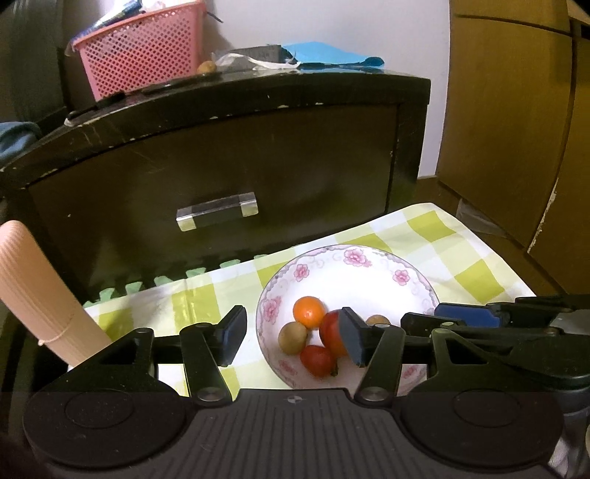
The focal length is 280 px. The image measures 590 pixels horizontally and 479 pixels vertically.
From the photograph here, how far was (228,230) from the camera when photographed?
327mm

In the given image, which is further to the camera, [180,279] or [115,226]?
[180,279]

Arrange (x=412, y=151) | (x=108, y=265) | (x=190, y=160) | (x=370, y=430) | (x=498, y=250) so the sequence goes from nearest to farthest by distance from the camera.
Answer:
(x=370, y=430) < (x=190, y=160) < (x=108, y=265) < (x=412, y=151) < (x=498, y=250)

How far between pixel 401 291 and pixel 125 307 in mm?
335

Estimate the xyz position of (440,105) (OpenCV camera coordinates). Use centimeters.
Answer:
(47.8, -47.5, 72.8)

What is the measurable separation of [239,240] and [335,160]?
15.3 centimetres

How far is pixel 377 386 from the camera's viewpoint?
64 mm

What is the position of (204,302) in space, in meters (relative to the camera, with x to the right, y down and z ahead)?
(-0.106, 0.061, 0.309)

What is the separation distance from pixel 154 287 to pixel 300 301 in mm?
194

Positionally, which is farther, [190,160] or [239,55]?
[239,55]

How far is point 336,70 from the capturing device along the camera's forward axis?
249mm

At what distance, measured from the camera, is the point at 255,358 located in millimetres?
260

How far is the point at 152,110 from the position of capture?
0.695 ft

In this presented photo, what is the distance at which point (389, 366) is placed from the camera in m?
0.073

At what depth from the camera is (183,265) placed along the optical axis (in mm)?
338

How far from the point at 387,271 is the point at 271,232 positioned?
0.149m

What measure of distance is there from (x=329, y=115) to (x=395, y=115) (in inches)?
3.45

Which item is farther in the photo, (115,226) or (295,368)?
(115,226)

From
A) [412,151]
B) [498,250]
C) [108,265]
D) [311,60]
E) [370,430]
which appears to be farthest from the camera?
[498,250]

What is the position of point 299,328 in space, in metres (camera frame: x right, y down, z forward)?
(0.005, 0.071, 0.245)

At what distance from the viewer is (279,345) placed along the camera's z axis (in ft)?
0.800

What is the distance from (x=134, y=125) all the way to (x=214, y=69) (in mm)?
144

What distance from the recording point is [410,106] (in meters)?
0.285
